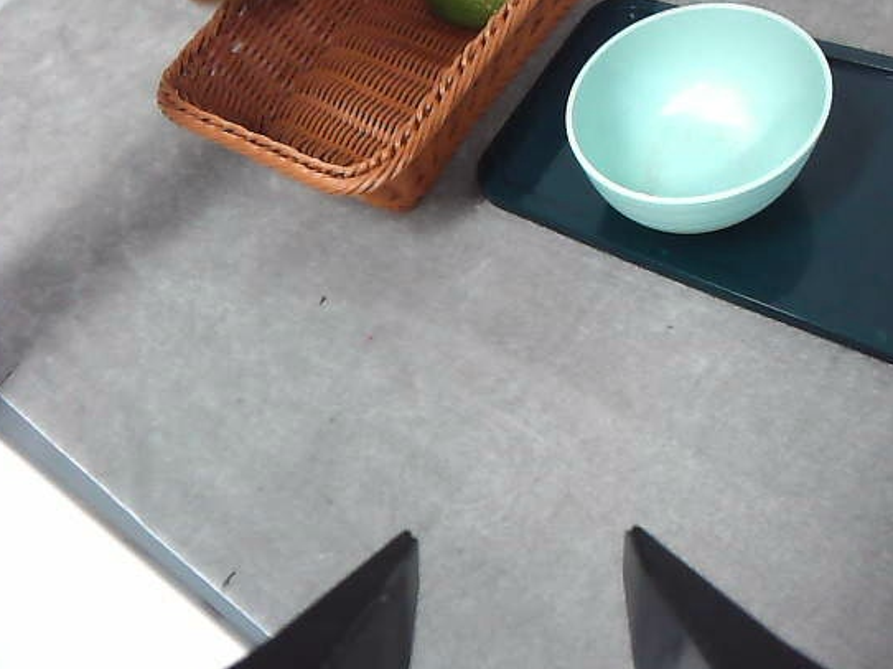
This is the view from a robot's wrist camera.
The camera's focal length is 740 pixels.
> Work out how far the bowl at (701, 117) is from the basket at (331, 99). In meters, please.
0.239 m
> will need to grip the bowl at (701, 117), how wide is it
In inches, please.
4.7 in
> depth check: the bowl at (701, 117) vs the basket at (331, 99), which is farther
The basket
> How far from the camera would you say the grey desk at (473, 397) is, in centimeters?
37.6 cm
